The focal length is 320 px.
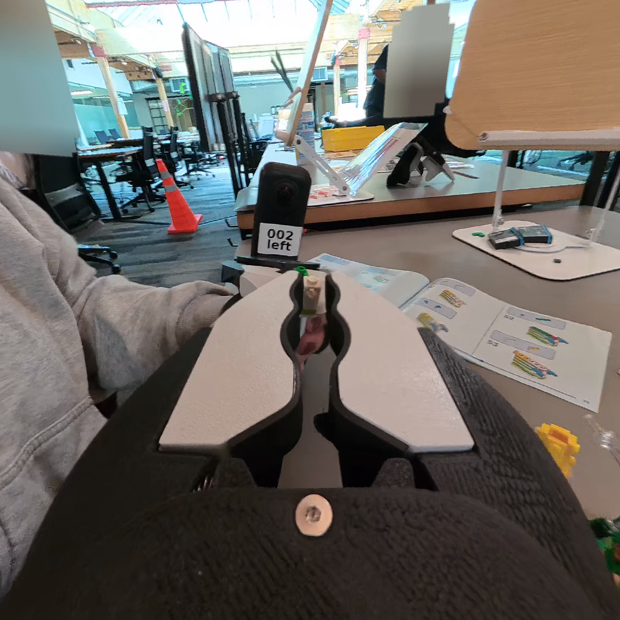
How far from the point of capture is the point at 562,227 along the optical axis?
57.3cm

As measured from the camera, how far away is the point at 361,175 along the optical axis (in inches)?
27.62

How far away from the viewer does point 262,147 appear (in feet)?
13.454

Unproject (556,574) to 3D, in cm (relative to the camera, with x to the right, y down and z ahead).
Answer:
(3.5, 3.7, 4.6)

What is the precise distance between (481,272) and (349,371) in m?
0.441

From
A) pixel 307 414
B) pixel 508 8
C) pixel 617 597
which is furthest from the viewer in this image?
pixel 508 8

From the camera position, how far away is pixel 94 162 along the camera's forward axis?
3539 mm

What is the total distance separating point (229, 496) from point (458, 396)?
53 mm

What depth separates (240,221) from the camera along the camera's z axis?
64.3 cm

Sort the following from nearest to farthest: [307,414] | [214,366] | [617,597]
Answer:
[617,597], [214,366], [307,414]

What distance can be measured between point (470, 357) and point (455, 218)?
0.468 meters

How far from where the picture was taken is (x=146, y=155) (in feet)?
12.907

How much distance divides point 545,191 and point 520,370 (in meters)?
0.574

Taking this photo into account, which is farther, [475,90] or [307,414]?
[475,90]

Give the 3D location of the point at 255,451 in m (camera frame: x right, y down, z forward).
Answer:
(-0.012, 0.030, 0.070)

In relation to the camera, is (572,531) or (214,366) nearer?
(572,531)

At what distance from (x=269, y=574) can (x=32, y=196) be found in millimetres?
2660

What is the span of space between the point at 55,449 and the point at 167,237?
322.4cm

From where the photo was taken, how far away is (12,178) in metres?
1.787

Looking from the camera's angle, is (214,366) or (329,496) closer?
(329,496)

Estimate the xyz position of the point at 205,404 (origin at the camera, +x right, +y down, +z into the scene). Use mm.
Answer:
(-24, 21, 74)

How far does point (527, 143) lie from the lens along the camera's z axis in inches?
17.06

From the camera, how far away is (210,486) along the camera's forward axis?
0.063 meters
